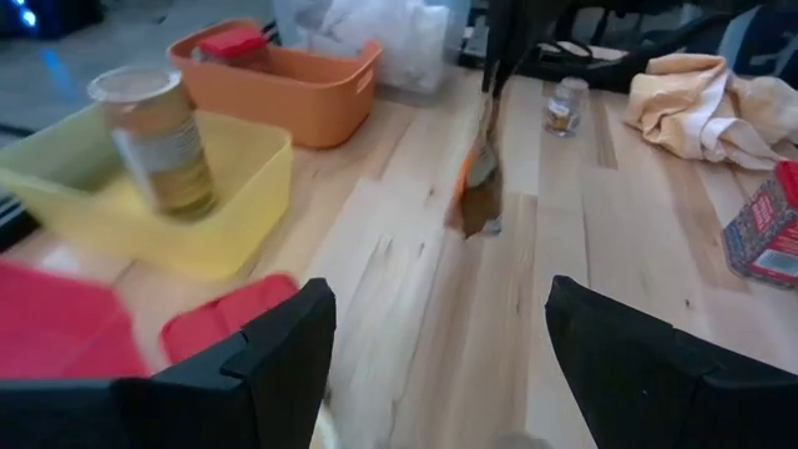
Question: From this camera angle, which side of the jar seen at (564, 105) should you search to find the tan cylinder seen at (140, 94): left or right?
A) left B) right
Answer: A

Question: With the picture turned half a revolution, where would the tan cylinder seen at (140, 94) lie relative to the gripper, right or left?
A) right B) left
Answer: A

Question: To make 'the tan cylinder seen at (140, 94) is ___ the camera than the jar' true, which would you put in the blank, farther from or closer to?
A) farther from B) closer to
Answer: B

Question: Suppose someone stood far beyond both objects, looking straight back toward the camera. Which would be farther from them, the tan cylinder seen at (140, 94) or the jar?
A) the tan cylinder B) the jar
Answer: A

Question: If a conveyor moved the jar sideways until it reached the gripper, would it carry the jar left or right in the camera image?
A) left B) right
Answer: A

